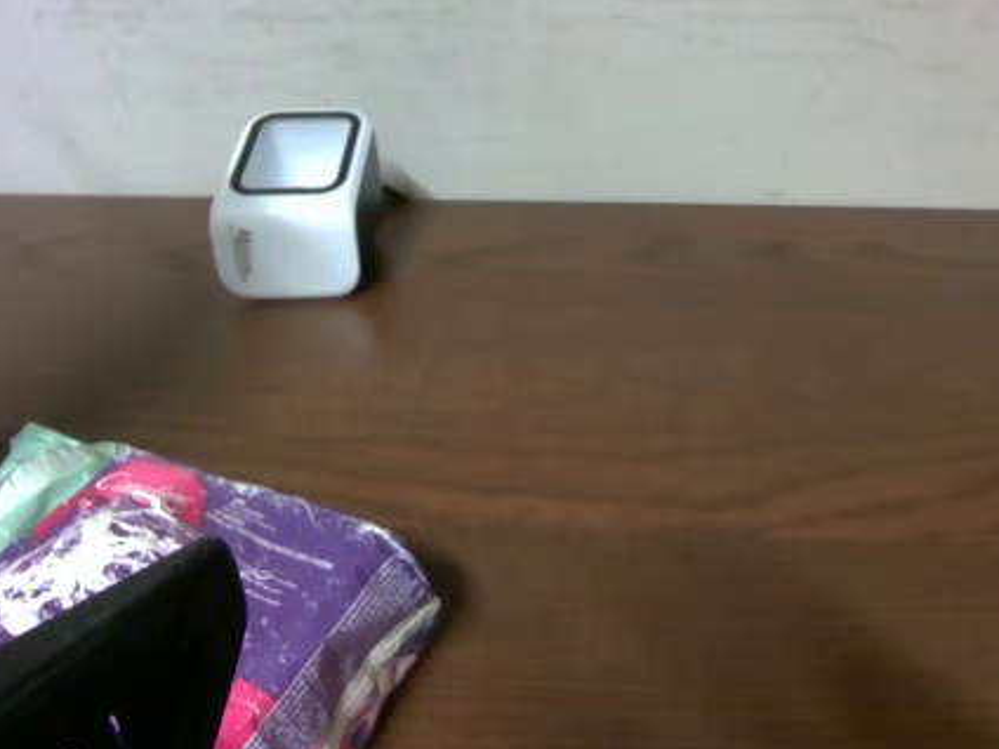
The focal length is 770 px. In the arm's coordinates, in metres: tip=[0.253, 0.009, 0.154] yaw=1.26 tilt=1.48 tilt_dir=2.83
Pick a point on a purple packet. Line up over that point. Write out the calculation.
Purple packet: pixel (342, 604)
Spot straight below the gripper: below the image
Offset right in the image ~ -0.080 m
Offset up in the image ~ 0.086 m
Image right, in the arm's axes = (cos(yaw), sin(yaw)) = (cos(1.26), sin(1.26)) = (0.306, 0.952)
Image up, in the arm's axes = (-sin(yaw), cos(yaw)) = (-0.952, 0.306)
Move = offset right * image right + offset up * image up = -0.080 * (0.306, 0.952) + 0.086 * (-0.952, 0.306) = (-0.106, -0.050) m
Target = tip + move = (0.253, 0.009) + (-0.106, -0.050) = (0.147, -0.041) m
Distance to move = sqrt((-0.106)**2 + (-0.050)**2) = 0.117 m
Already lined up (within 0.02 m)? 0.117 >= 0.02, so no
